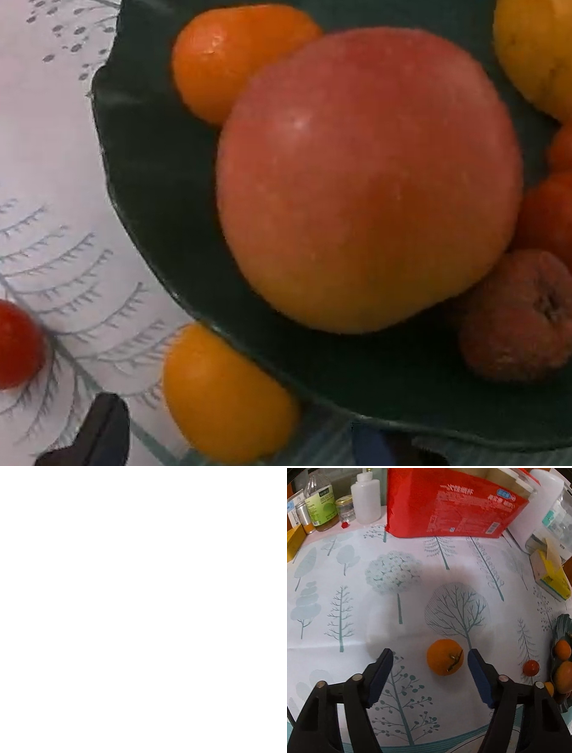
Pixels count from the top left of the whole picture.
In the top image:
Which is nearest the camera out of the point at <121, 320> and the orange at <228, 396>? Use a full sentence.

Of the point at <121, 320> and the orange at <228, 396>, the shallower in depth is the orange at <228, 396>.

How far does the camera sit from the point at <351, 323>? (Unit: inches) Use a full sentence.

The distance from the camera to the point at <351, 323> is 3.9in.

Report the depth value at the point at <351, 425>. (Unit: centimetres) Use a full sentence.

The range from the camera to the point at <351, 425> is 12.5cm.

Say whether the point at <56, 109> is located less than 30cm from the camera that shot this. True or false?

True.

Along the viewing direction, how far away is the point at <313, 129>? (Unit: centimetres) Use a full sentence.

The estimated depth of the point at <313, 129> from the camera is 8.9cm.

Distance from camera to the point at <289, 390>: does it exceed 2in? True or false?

True.

